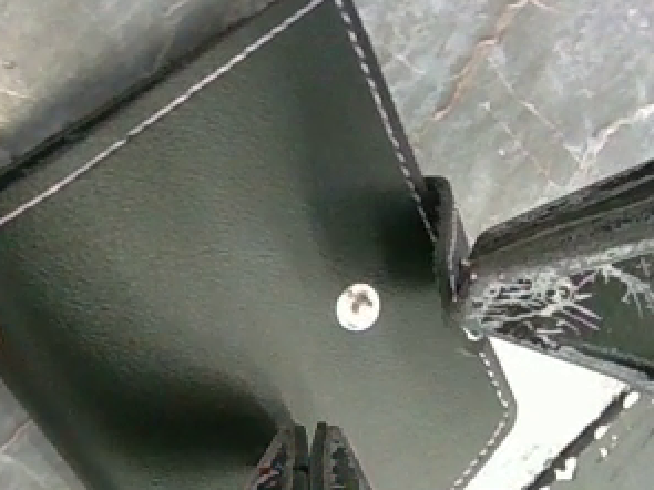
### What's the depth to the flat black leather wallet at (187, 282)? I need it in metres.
Approximately 0.134 metres

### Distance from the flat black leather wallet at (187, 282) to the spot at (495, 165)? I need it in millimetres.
Approximately 93 millimetres

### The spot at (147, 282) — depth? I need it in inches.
Approximately 5.1 inches

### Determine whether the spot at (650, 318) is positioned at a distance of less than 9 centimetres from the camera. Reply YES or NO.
NO

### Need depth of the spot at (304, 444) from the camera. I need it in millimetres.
Approximately 134 millimetres

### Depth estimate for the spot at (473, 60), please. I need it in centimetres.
Approximately 19.3 centimetres

